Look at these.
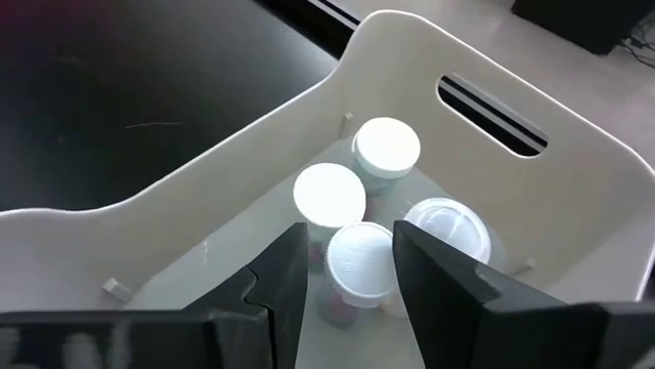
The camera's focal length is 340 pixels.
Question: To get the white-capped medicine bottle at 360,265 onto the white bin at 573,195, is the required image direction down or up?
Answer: up

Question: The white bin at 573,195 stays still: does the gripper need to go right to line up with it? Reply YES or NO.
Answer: YES

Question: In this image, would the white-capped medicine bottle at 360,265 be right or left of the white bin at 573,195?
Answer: left

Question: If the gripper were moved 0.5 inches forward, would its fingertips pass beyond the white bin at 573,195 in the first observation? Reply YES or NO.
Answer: NO

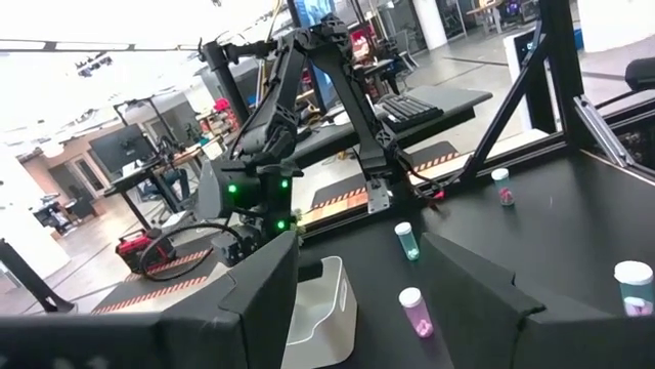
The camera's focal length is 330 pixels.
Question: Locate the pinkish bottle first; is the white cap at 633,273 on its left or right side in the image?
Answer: right

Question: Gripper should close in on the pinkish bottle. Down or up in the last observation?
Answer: down

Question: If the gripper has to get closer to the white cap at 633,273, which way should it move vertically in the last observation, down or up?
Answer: down

